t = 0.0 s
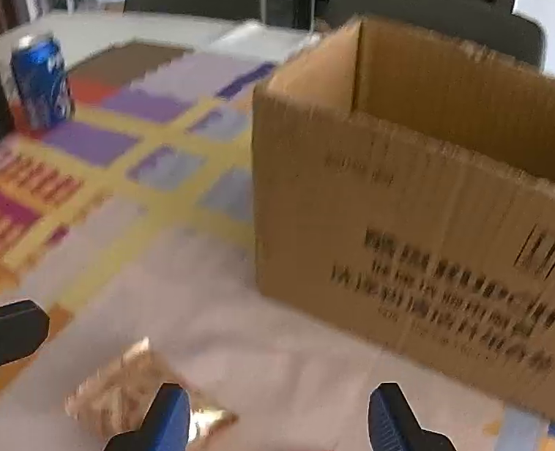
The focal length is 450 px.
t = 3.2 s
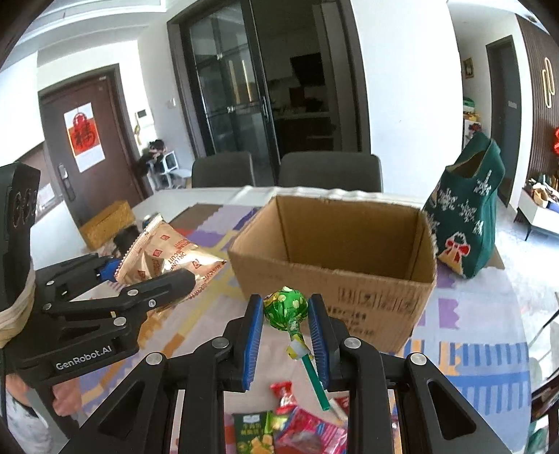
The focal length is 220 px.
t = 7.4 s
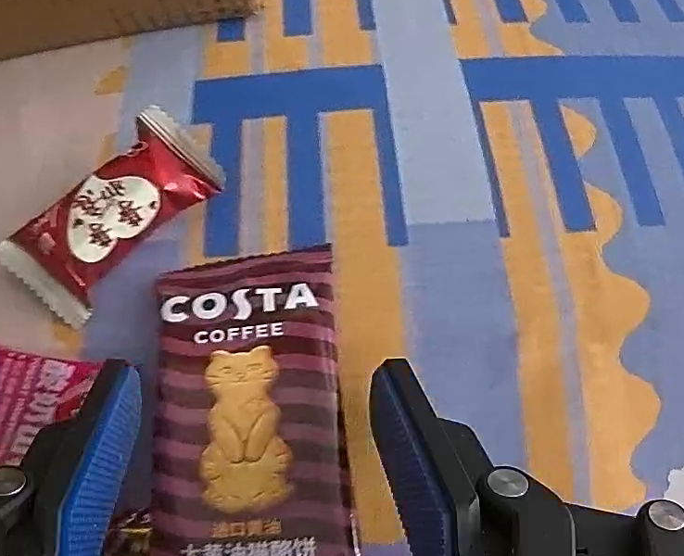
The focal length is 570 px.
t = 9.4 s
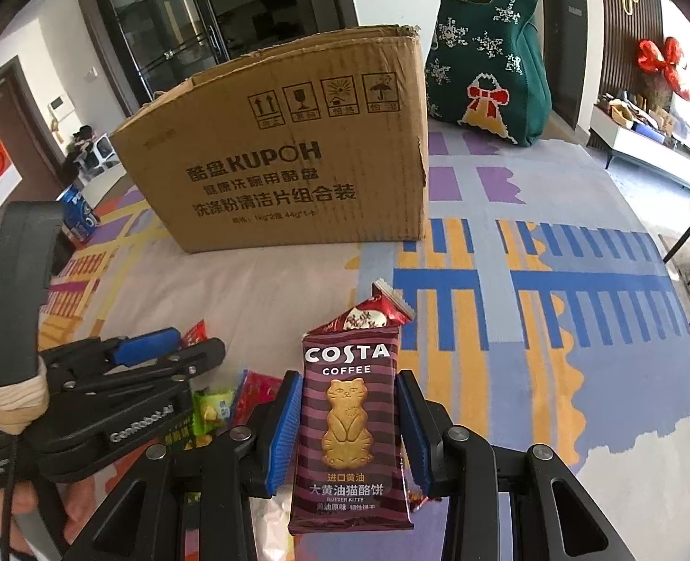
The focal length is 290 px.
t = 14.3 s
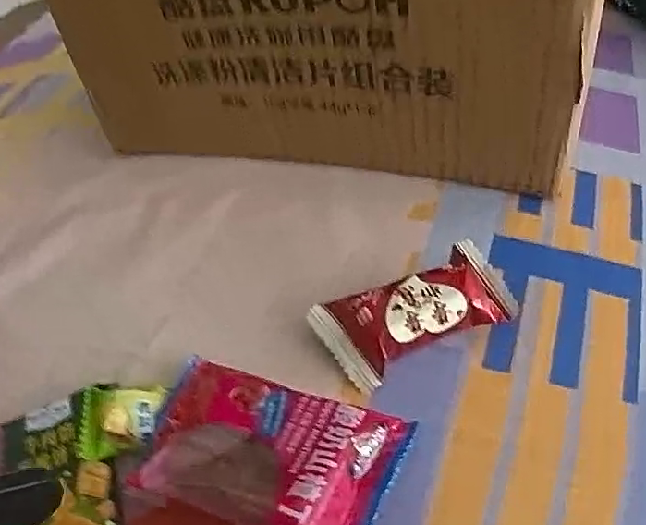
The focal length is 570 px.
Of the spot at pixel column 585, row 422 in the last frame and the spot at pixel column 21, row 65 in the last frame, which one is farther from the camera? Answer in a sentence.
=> That's the spot at pixel column 21, row 65 in the last frame.
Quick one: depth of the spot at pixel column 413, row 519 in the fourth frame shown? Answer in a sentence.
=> The depth is 4.2 inches.
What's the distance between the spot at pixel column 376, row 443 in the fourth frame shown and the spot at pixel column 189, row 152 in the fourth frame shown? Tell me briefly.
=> Approximately 8.0 inches.
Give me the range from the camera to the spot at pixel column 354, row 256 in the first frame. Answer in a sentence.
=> It's about 9.0 inches away.
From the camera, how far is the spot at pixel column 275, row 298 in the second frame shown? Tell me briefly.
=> Maybe 4.6 inches.
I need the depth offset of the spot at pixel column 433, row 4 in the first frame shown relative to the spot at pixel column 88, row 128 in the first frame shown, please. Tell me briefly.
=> Estimated 6.0 inches.
